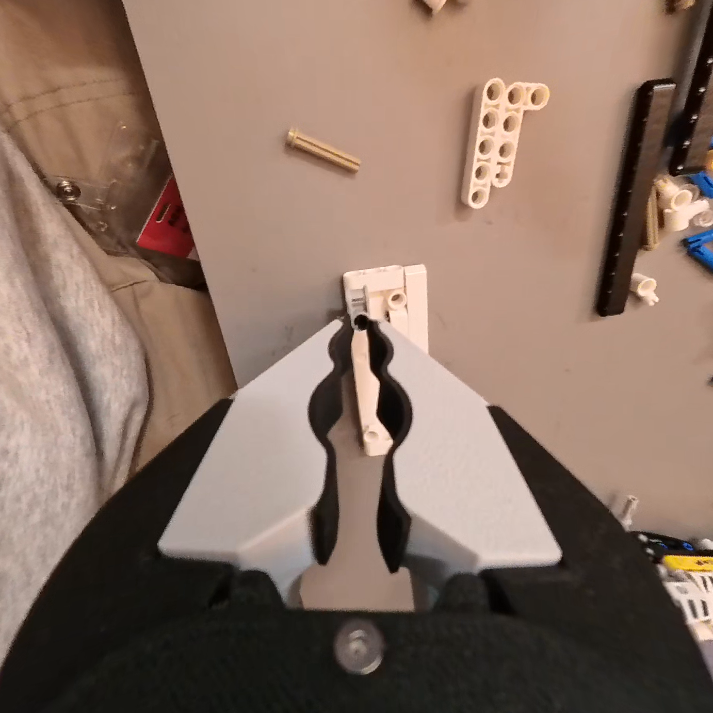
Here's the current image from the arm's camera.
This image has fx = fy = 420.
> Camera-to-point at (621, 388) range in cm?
20.7
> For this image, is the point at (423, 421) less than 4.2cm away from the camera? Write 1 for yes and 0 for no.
0
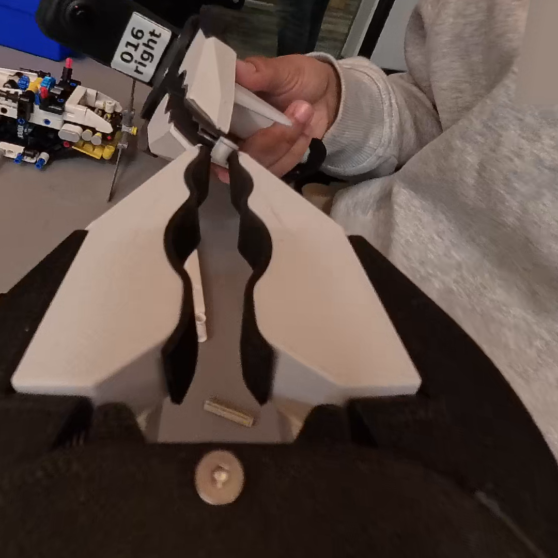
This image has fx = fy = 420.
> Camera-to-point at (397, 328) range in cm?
8.0
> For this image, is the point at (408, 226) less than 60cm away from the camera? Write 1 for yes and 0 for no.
1
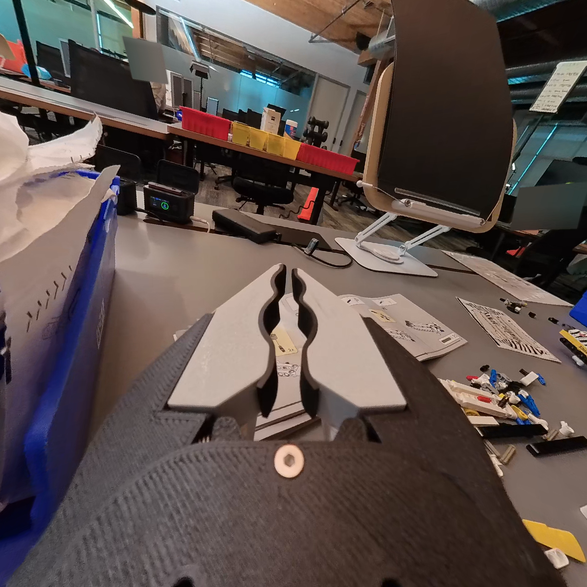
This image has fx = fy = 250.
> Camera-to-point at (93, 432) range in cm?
15.3
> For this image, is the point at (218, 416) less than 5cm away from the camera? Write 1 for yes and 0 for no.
0
